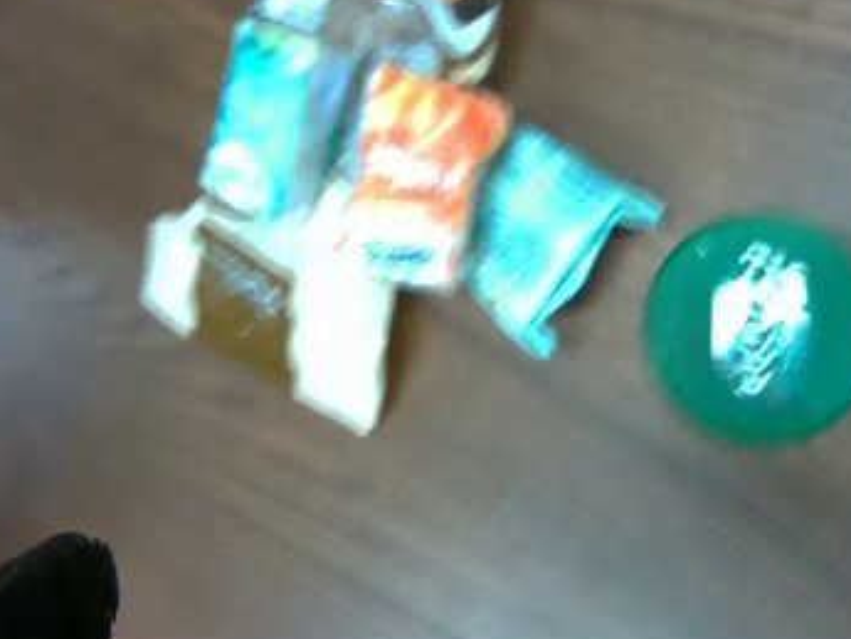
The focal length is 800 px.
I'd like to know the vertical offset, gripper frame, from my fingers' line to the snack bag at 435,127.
0.2 in up.

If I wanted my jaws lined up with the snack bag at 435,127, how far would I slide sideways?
1.3 in left.

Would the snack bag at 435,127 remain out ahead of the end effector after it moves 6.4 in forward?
Yes.

